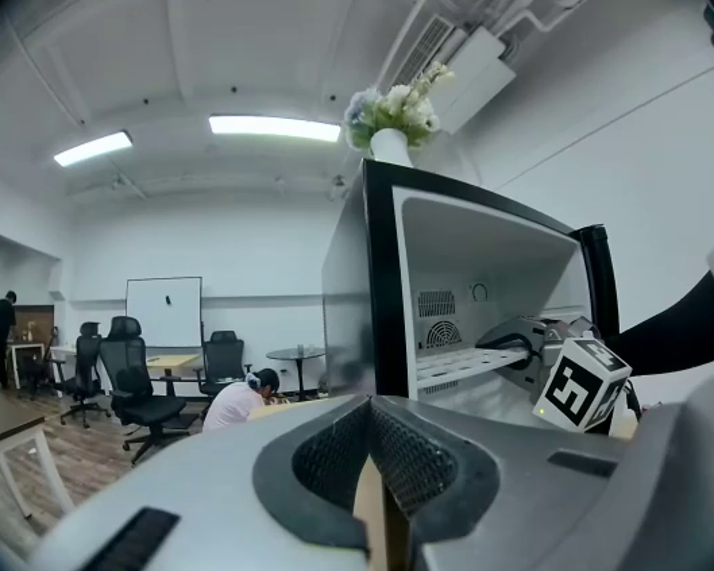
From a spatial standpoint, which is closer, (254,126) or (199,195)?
(254,126)

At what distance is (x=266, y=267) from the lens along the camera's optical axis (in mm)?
2768

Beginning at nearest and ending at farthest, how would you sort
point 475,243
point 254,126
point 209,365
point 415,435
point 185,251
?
point 415,435 < point 475,243 < point 254,126 < point 209,365 < point 185,251

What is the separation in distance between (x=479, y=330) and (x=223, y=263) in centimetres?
307.5

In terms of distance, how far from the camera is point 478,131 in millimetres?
1637

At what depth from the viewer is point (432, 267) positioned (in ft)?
1.11

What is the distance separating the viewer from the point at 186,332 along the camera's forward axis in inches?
87.68

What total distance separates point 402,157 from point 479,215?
0.25m

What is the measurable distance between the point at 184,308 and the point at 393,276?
3.14 metres

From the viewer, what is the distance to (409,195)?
14.7 cm

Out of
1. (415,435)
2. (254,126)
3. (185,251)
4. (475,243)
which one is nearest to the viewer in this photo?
(415,435)

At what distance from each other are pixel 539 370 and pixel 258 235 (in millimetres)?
3176

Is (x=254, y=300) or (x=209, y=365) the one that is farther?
(x=254, y=300)

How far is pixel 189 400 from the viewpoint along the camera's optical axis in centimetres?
208.0

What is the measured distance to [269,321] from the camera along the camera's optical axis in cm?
273.0

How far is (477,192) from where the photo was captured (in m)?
0.17

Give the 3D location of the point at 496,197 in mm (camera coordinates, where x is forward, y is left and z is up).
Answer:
(178, -143, 93)

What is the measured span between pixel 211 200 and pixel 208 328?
6.092 ft

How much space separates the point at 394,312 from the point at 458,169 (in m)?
2.50

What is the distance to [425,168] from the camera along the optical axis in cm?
246.8

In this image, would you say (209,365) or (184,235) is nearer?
(209,365)

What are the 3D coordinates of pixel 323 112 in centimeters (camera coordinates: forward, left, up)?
(191.8, 39.5, 195.0)

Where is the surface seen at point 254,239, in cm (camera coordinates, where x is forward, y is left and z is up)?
(275.1, 147.1, 66.7)
